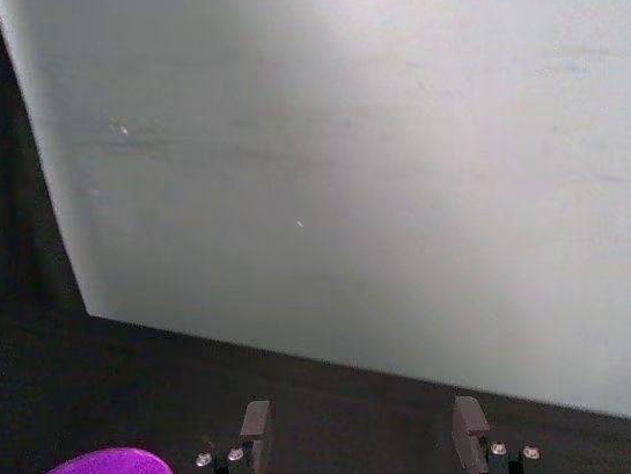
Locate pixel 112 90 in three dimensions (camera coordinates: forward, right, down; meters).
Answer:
(0.787, -0.344, -0.248)

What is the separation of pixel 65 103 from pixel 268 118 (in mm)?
404

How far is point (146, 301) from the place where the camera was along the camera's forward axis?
0.907 m

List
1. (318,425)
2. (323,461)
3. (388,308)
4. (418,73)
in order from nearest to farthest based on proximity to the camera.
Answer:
1. (323,461)
2. (318,425)
3. (418,73)
4. (388,308)

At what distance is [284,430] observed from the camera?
1.112 feet

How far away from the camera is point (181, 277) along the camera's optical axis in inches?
33.61

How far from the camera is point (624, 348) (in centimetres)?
61.4

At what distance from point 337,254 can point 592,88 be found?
0.407m

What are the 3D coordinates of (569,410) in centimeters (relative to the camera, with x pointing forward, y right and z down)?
(34.3, 19.7, 13.5)

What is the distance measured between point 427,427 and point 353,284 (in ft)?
1.313

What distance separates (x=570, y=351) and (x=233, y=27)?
68.3 cm

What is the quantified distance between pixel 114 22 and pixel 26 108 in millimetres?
205

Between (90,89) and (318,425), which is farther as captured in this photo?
(90,89)

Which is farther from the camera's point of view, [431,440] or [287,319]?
[287,319]

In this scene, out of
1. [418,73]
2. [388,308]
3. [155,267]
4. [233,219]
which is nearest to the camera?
[418,73]

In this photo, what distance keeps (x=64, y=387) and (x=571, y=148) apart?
0.617m

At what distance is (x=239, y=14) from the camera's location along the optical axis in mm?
668

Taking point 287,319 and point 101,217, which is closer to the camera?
point 287,319

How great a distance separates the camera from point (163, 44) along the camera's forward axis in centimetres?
72.6

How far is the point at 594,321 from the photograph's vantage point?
24.31 inches

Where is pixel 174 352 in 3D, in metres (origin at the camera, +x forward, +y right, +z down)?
(0.442, -0.136, 0.112)

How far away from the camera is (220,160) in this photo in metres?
0.748

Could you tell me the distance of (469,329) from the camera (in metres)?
0.687
